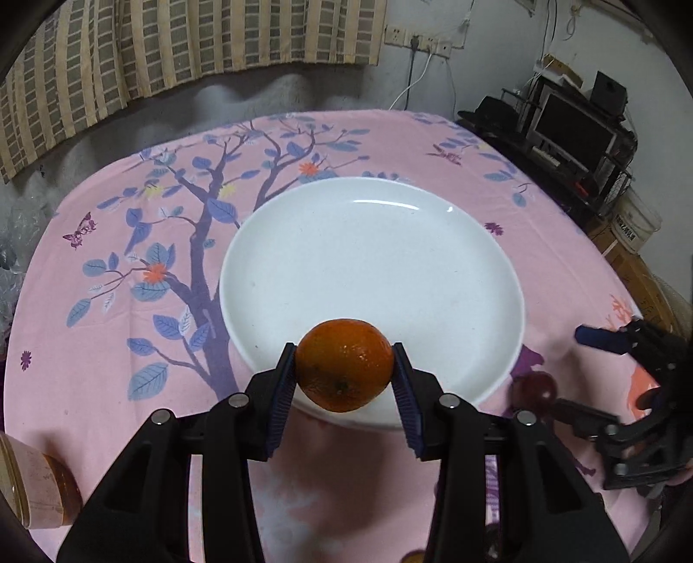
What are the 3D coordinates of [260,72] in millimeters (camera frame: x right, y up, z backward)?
(-267, 684, -627)

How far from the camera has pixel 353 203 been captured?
27.9 cm

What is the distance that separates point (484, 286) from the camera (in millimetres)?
228

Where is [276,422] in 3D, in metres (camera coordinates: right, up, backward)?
(-0.021, -0.044, -0.075)

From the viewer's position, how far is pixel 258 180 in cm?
30.3

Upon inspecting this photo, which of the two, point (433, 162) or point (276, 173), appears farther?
point (433, 162)

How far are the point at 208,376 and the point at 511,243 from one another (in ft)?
1.16

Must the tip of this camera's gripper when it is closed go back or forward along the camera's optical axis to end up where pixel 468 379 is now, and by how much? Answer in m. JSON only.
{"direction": "forward", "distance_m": 0.039}

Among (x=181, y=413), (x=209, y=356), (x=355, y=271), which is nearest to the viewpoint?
(x=181, y=413)

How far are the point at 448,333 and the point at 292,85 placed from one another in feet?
3.00

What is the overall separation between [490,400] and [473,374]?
0.03m

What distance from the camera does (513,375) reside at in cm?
18.6

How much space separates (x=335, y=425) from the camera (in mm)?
158

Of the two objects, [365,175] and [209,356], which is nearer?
[209,356]

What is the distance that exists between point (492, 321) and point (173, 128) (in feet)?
3.21

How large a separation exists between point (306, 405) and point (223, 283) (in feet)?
0.34

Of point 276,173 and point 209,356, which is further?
point 276,173

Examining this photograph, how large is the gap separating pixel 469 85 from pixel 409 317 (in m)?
1.29

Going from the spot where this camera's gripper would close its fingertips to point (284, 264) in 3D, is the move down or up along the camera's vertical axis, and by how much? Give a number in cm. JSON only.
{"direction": "up", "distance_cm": 5.3}

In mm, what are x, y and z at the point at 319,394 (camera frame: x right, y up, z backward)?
(-9, -44, -101)

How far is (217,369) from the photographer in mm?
173

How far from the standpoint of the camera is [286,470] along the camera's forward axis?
5.41 inches

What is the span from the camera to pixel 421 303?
21.9 cm

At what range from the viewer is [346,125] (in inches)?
17.27

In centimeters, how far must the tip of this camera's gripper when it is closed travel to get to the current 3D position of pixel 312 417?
6.2

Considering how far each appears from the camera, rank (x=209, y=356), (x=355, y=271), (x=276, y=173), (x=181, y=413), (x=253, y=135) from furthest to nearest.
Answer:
(x=253, y=135) > (x=276, y=173) > (x=355, y=271) > (x=209, y=356) > (x=181, y=413)

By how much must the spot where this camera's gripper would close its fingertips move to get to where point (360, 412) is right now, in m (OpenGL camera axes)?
(0.010, -0.038, -0.009)
